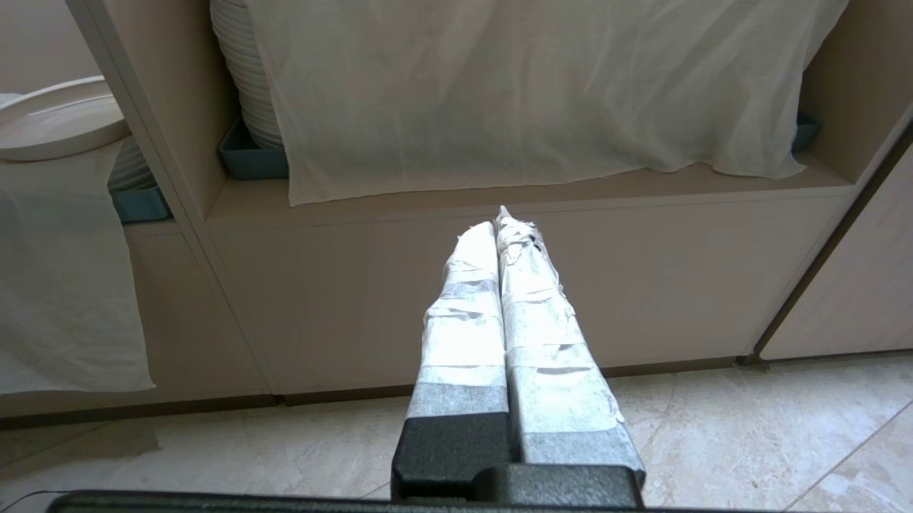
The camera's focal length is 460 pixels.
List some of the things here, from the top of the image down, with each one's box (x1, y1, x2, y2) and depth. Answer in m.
1. beige cloth: [248, 0, 847, 205], 0.542 m
2. beige cabinet: [67, 0, 913, 397], 0.648 m
3. white plate: [0, 76, 130, 161], 0.566 m
4. blue plastic tray: [791, 112, 821, 153], 0.613 m
5. blue plastic tray: [218, 116, 289, 180], 0.578 m
6. beige cloth: [0, 142, 154, 393], 0.564 m
7. blue plastic tray: [111, 186, 172, 224], 0.516 m
8. beige cabinet: [0, 222, 268, 417], 0.675 m

